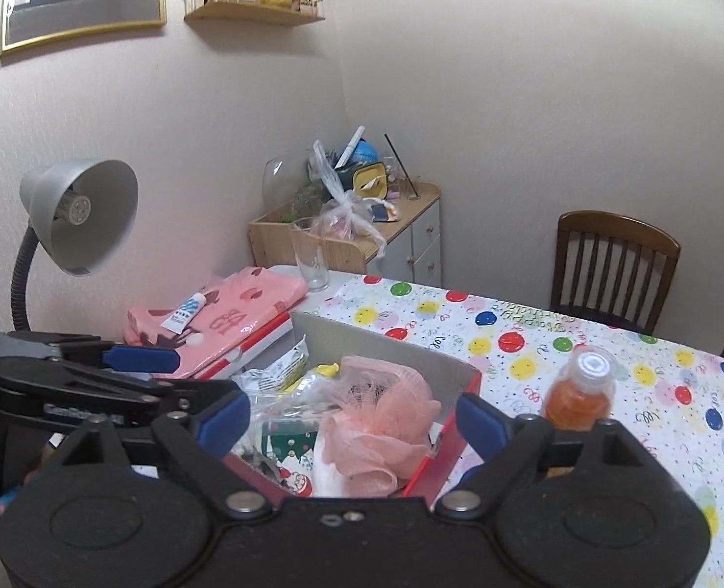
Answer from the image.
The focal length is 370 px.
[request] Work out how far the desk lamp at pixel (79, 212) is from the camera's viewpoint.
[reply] 312 millimeters.
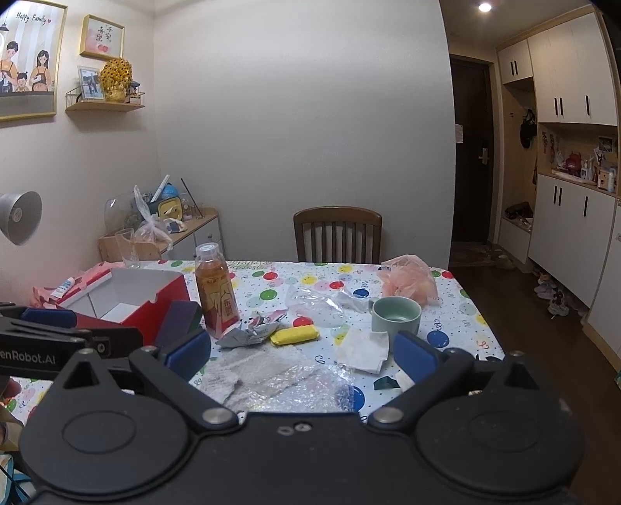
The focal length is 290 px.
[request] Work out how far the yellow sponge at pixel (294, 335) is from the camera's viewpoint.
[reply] 512 millimeters.
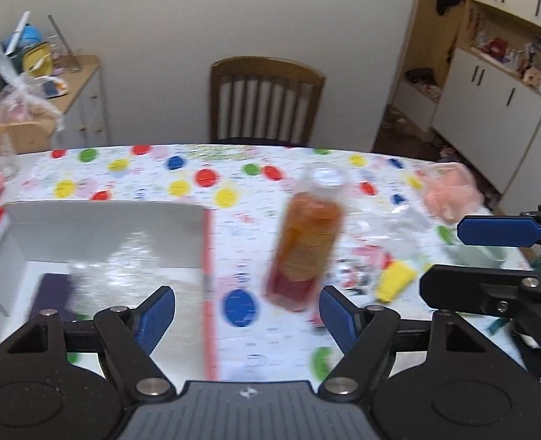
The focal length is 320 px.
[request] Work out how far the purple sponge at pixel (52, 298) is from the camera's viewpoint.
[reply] 299 millimeters.
